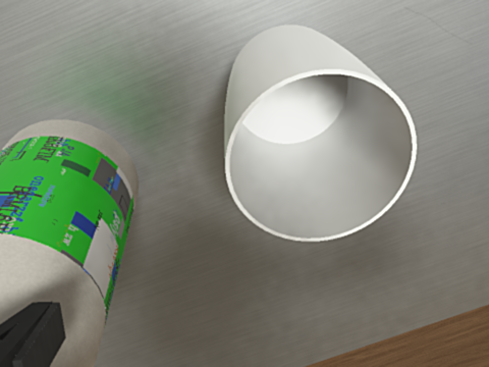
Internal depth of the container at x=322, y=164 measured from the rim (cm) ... 5.8 cm
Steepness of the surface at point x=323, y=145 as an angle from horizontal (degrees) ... 85°
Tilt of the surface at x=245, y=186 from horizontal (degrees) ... 89°
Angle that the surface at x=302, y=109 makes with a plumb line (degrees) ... 90°
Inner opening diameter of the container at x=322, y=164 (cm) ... 4.9 cm
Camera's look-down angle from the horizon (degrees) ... 59°
